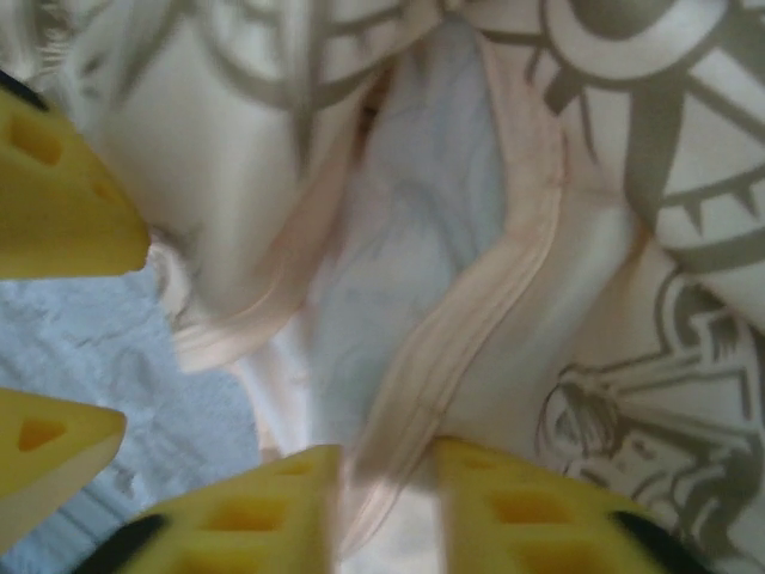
Operator: Relative to the TCP, is the inside-out t-shirt at (671,179) off to the right?
Robot: Yes.
